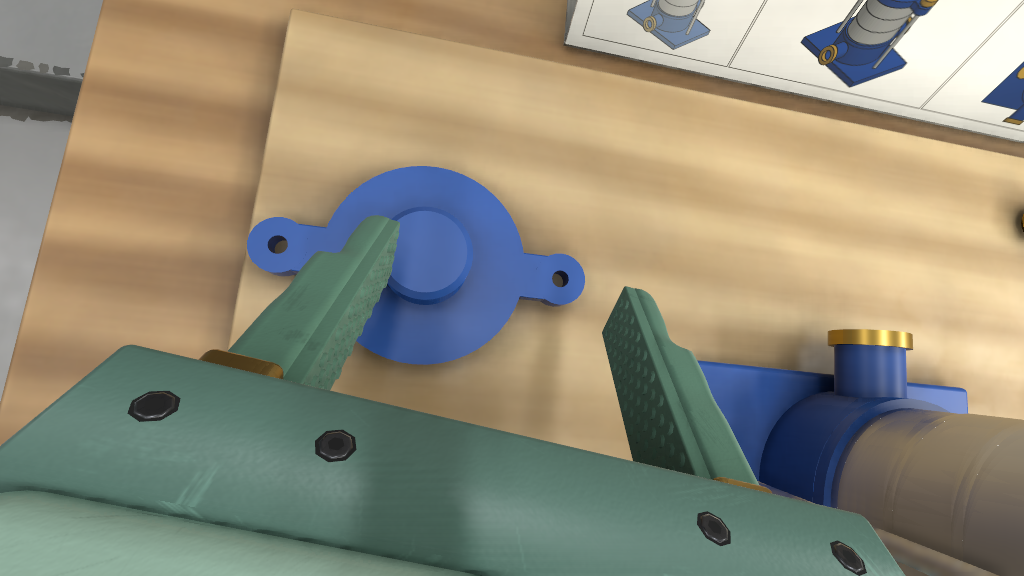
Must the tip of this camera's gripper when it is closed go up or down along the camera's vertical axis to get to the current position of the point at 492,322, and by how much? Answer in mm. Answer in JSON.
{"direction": "down", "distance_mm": 21}

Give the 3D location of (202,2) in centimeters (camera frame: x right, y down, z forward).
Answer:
(-17.6, -16.2, 26.6)

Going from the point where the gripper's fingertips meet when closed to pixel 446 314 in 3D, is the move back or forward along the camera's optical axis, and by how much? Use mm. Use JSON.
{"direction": "forward", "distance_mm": 87}

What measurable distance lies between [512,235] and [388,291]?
0.071m

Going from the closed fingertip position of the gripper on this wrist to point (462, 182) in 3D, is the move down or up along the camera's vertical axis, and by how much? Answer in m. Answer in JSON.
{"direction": "up", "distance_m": 0.054}

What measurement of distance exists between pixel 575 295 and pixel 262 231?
0.162 metres

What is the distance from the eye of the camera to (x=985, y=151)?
33.9 centimetres

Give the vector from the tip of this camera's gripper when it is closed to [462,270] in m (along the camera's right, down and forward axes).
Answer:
(-0.021, -0.005, 0.064)

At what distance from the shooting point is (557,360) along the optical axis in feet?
0.861

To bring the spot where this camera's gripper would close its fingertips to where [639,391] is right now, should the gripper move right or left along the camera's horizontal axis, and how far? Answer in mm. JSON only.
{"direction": "right", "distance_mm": 35}

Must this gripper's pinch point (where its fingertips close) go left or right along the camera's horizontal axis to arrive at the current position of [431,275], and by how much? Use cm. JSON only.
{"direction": "left", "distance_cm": 3.5}

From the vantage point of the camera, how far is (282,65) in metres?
0.257

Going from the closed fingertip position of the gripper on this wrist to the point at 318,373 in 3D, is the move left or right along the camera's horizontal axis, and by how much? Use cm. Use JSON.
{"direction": "left", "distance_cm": 3.5}

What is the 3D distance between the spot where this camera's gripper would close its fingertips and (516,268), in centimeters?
9.8

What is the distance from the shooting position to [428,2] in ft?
0.953

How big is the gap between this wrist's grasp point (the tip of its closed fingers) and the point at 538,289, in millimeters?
99

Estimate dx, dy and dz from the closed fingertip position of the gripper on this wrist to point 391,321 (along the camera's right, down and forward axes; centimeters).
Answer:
(-5.9, 1.9, 8.2)

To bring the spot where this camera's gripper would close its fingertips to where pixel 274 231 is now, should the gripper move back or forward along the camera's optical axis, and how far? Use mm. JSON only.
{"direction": "forward", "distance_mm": 78}

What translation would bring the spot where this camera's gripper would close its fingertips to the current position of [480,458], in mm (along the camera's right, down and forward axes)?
(-3, 25, -92)

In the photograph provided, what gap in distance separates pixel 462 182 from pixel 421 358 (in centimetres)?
9.5
